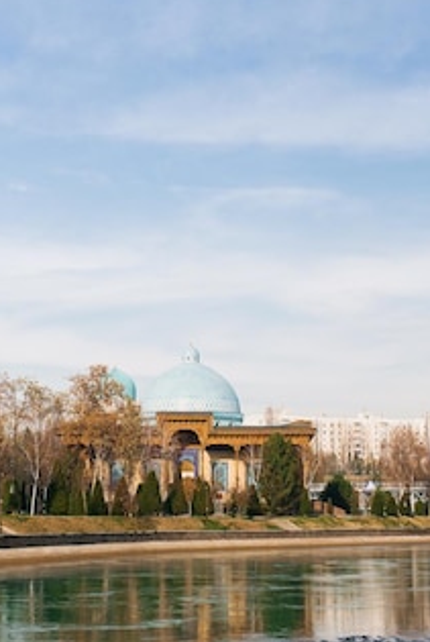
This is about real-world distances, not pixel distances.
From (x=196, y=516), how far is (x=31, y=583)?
3440cm

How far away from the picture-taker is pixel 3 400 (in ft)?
235

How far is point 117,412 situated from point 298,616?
43039mm

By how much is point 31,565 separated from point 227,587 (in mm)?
13635

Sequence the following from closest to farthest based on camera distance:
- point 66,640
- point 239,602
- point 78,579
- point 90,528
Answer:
point 66,640
point 239,602
point 78,579
point 90,528

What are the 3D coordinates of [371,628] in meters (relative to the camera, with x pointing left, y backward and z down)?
(-4.11, -30.75, 8.07)

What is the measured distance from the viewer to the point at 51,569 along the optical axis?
169ft

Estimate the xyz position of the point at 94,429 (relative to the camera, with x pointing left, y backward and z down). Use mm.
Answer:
(7645, -74140, 6883)

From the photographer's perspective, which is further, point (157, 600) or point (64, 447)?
point (64, 447)

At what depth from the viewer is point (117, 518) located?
69.6 meters

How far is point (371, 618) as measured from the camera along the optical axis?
33193 millimetres

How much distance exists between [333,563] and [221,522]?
1632cm

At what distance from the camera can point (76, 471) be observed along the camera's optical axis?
7444 centimetres

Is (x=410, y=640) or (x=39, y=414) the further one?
(x=39, y=414)

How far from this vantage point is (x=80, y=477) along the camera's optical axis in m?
74.5

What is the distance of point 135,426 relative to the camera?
7631cm

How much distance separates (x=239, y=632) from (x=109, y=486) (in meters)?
50.4

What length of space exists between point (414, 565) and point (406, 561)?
409 centimetres

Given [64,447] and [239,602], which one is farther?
[64,447]

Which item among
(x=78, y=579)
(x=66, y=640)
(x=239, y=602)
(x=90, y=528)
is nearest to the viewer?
(x=66, y=640)

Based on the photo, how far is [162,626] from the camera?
99.6ft

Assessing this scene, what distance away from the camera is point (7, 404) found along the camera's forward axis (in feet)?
235

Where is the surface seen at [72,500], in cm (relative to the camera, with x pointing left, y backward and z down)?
(841, -6876, 1059)
